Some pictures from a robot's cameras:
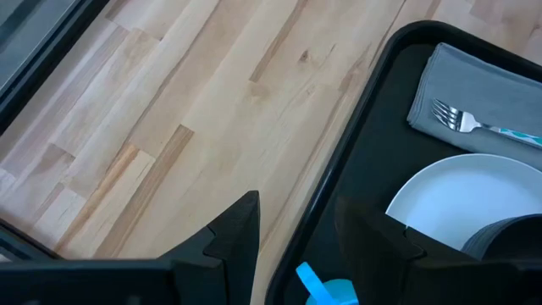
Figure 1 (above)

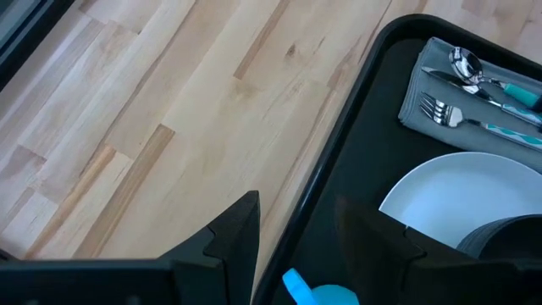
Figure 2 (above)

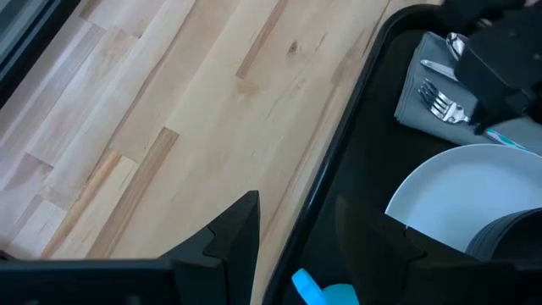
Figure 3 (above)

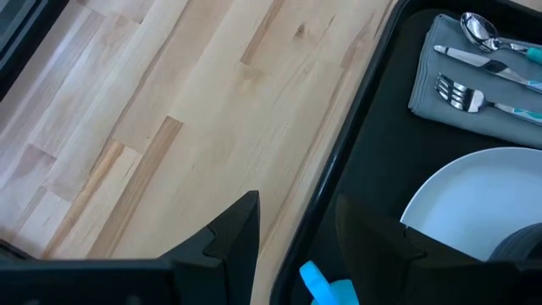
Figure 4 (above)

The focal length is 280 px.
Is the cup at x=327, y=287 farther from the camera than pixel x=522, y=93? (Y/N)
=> N.
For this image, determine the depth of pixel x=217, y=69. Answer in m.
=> About 0.328 m.
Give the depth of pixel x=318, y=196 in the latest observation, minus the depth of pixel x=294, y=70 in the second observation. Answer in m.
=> -0.056 m.
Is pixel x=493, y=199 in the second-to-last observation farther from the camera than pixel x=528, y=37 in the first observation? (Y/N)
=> N.
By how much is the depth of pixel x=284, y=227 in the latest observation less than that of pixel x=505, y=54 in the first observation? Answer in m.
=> 0.070 m.
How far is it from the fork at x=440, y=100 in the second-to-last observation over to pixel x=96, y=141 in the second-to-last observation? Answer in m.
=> About 0.421 m.
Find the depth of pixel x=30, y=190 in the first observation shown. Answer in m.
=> About 0.329 m.
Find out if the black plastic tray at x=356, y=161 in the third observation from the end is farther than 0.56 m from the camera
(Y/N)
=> N.
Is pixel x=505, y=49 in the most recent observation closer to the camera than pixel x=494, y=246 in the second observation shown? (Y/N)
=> N.
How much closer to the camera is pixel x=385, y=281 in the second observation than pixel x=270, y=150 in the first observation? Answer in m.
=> 0.280 m.
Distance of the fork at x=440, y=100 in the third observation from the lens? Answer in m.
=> About 0.336 m.
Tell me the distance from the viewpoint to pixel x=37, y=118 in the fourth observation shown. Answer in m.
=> About 0.318 m.
